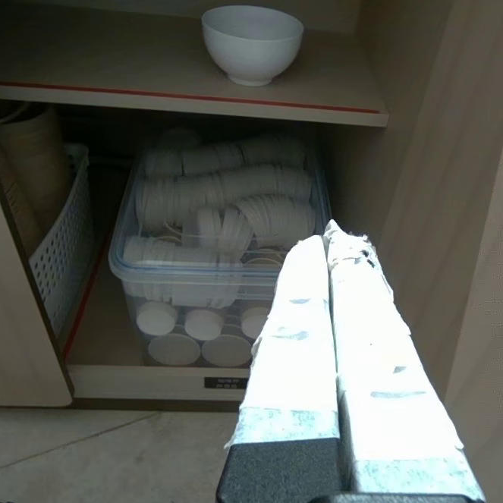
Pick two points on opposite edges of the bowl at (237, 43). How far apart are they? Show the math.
True size ≈ 10.4 cm
Opposite edges: (203, 37), (296, 53)
Apparent size = √((296 − 203)² + (53 − 37)²) = 94 px
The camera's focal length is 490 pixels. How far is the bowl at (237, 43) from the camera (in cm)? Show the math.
Depth = focal length × true size ÷ apparent size = 490 × 10.4 ÷ 94 = 54.2 cm
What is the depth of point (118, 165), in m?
1.01
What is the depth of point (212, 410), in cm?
81.8
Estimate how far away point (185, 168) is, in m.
0.80
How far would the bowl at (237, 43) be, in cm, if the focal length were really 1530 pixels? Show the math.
Depth = focal length × true size ÷ apparent size = 1530 × 10.4 ÷ 94 = 169.3 cm
